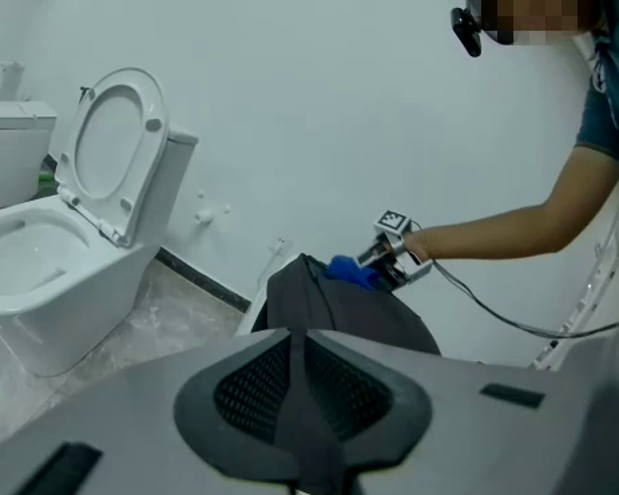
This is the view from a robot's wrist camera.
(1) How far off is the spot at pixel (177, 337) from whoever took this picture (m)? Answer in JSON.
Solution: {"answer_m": 0.703}
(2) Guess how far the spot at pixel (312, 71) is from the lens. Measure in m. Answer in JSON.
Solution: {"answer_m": 0.640}
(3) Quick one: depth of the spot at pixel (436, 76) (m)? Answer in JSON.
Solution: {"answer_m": 0.621}
